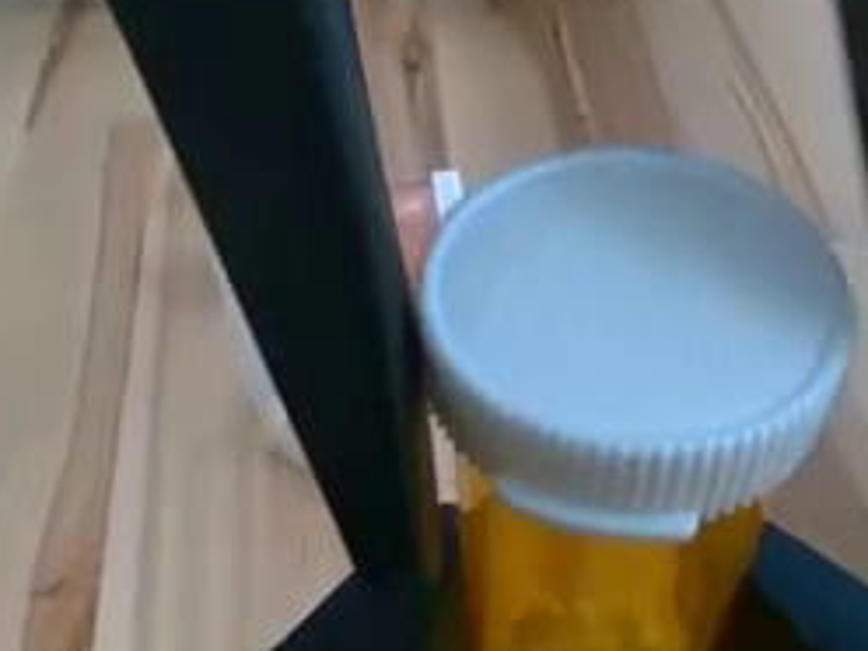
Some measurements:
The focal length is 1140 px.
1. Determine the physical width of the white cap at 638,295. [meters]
Maybe 0.026 meters.
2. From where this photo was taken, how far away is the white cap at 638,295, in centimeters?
That's 7.3 centimeters.
